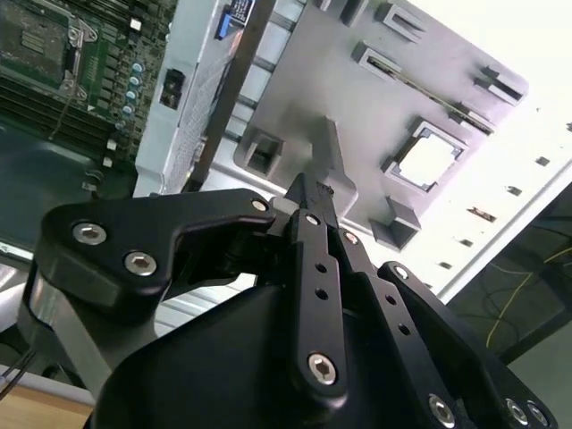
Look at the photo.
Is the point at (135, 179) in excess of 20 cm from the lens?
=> yes
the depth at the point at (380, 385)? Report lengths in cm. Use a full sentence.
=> Measured from the camera, the point at (380, 385) is 7.5 cm away.
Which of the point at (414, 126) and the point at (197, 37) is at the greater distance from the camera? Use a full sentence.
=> Of the point at (414, 126) and the point at (197, 37), the more distant from the viewpoint is the point at (414, 126).
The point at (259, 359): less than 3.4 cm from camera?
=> no
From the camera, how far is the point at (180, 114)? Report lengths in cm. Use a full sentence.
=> The z-distance from the camera to the point at (180, 114) is 18.6 cm.
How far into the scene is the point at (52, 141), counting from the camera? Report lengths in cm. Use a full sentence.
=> The picture puts the point at (52, 141) at a depth of 35.7 cm.
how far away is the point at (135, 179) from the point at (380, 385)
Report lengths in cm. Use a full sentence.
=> A straight line from the point at (380, 385) to the point at (135, 179) would be 35.6 cm long.
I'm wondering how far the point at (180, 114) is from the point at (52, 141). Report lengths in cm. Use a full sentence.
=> The Euclidean distance from the point at (52, 141) to the point at (180, 114) measures 25.0 cm.
